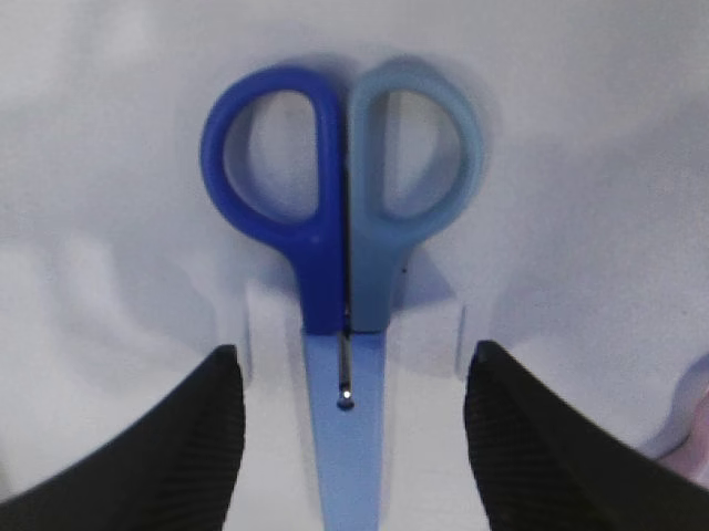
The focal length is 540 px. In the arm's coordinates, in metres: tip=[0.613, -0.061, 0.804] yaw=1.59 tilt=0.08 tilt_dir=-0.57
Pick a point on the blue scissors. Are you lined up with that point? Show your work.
Blue scissors: at (342, 242)
Going straight down, the gripper lands at: (351, 358)
Offset right in the image ≈ -0.002 m
Offset up in the image ≈ 0.028 m
Image right, in the arm's axes = (cos(yaw), sin(yaw)) = (cos(1.59), sin(1.59)) = (-0.019, 1.000)
Image up, in the arm's axes = (-sin(yaw), cos(yaw)) = (-1.000, -0.019)
Move = offset right * image right + offset up * image up = -0.002 * (-0.019, 1.000) + 0.028 * (-1.000, -0.019) = (-0.028, -0.003) m
Goal = tip + move = (0.613, -0.061) + (-0.028, -0.003) = (0.585, -0.064) m
Length of the move = sqrt((-0.028)^2 + (-0.003)^2) = 0.028 m
Lined up (within 0.02 m)? 0.028 >= 0.02, so no
